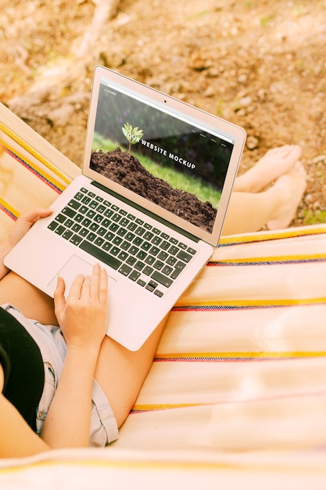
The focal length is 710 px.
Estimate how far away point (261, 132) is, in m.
1.990
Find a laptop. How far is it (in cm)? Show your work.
Position in the image: (138, 204)
Opposite edges: (108, 333), (180, 101)
Size in the image = √((180 − 108)² + (333 − 101)²) = 243 px
Real size ≈ 46.6 cm
Depth = focal length × real size ÷ size in the image = 710 × 46.6 ÷ 243 = 136.2 cm
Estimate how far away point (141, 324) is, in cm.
131.3
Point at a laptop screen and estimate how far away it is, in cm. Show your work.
Position in the image: (160, 155)
Opposite edges: (96, 109), (220, 199)
Size in the image = √((220 − 96)² + (199 − 109)²) = 153 px
Real size ≈ 28.7 cm
Depth = focal length × real size ÷ size in the image = 710 × 28.7 ÷ 153 = 133.2 cm
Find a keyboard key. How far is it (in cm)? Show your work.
Position in the image: (100, 254)
Opposite edges: (81, 243), (120, 265)
Size in the image = √((120 − 81)² + (265 − 243)²) = 45 px
Real size ≈ 8.7 cm
Depth = focal length × real size ÷ size in the image = 710 × 8.7 ÷ 45 = 137.3 cm
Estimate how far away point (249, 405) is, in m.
1.230
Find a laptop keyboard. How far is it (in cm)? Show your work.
Position in the image: (123, 241)
Opposite edges: (62, 210), (180, 271)
Size in the image = √((180 − 62)² + (271 − 210)²) = 133 px
Real size ≈ 26.1 cm
Depth = focal length × real size ÷ size in the image = 710 × 26.1 ÷ 133 = 139.3 cm
